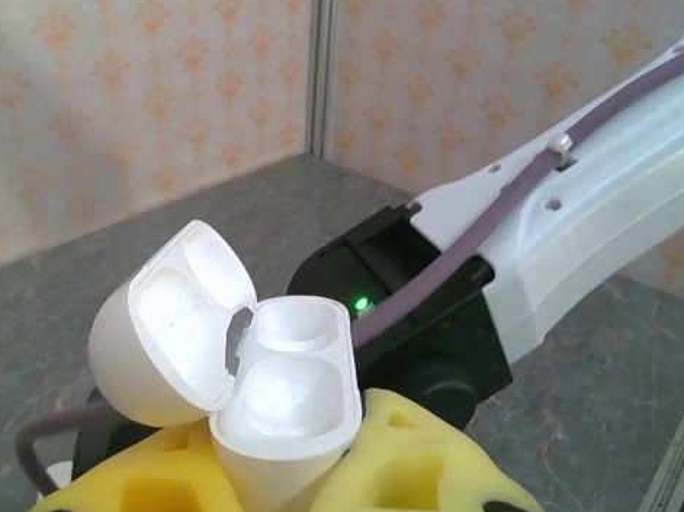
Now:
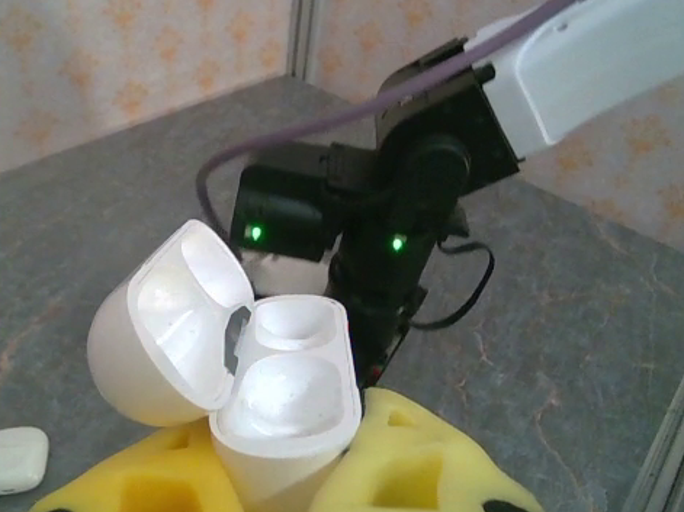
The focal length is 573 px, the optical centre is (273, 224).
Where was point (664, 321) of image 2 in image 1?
[666, 362]
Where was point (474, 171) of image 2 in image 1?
moved
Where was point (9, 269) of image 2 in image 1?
[61, 329]
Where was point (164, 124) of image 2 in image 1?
[195, 200]
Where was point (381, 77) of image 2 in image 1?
[392, 152]
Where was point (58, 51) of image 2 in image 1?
[103, 140]
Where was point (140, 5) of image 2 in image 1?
[173, 98]
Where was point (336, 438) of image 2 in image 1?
moved
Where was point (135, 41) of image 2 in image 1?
[169, 129]
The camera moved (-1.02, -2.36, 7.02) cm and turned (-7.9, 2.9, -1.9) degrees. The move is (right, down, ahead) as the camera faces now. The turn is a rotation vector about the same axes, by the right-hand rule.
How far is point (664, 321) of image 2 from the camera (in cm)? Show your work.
In image 1: (666, 362)
Lens distortion: small
With the camera's turn undone = (666, 362) rotated by (7.9, -2.9, 1.9) degrees = (613, 289)
Shift in x = 613 - 664 = -51 px
Pixels from centre = 613 - 273 = 340 px
Depth = (focal length * move right - pixels from centre * move ahead) / shift = (573 * (-1.02) - 340 * 7.02) / (-51) = (-584.46 - 2386.8) / (-51) = -2971.26 / (-51) = 58.3 cm
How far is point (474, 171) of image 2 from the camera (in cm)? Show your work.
In image 1: it moved, so can't triangulate
Depth ≈ 29.2 cm
